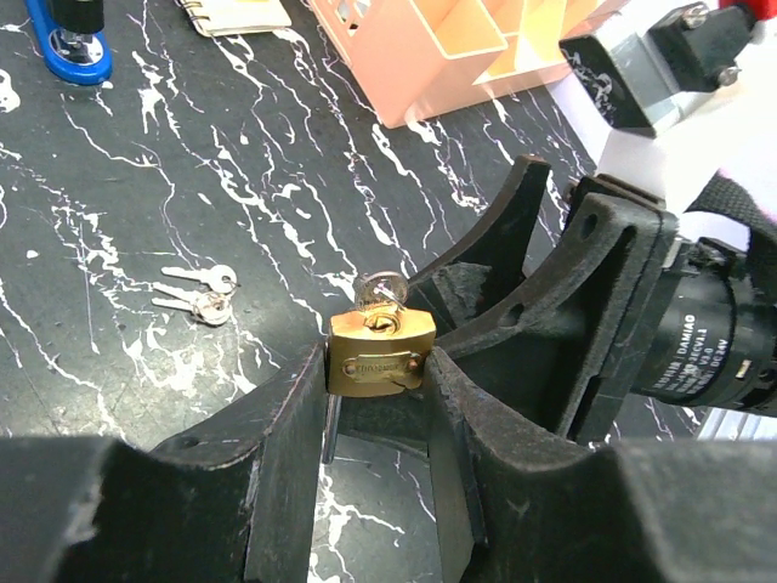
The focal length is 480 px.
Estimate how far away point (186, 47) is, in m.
0.345
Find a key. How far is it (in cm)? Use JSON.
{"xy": [220, 278], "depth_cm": 30.0}
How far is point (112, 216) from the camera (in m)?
0.281
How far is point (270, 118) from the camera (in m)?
0.361
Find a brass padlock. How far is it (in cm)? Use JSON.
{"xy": [381, 343], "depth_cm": 12.9}
